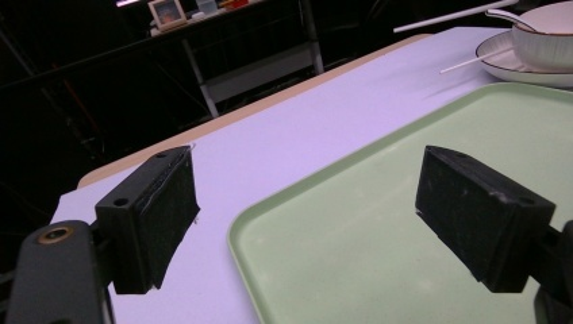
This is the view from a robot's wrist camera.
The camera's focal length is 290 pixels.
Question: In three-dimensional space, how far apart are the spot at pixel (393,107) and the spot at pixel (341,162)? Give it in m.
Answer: roughly 0.148 m

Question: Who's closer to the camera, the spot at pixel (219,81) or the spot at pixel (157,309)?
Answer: the spot at pixel (157,309)

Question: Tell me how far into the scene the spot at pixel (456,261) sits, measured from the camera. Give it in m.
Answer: roughly 0.202 m

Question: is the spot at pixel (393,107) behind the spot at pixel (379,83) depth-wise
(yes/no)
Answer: no

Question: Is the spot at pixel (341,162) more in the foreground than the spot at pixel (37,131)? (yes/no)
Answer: yes

